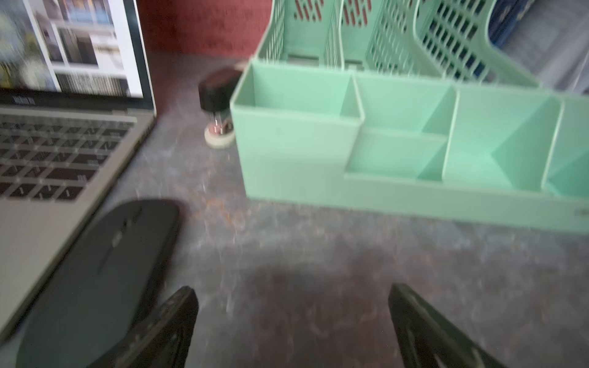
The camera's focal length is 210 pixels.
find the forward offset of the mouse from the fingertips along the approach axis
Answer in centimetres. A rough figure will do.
2 centimetres.
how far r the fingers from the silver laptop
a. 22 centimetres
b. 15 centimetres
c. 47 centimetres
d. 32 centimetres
d
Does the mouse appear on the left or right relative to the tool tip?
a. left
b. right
a
